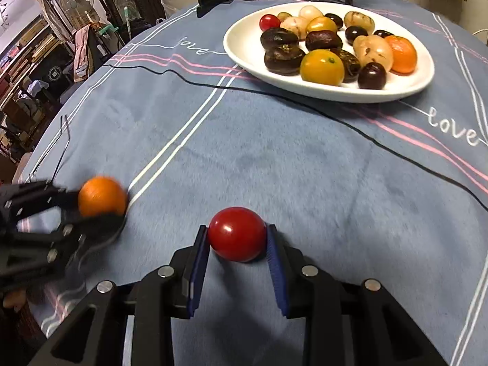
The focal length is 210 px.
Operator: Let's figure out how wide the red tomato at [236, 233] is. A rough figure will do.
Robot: 3 centimeters
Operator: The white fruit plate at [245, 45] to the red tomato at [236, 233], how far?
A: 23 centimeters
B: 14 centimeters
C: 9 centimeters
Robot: A: 23 centimeters
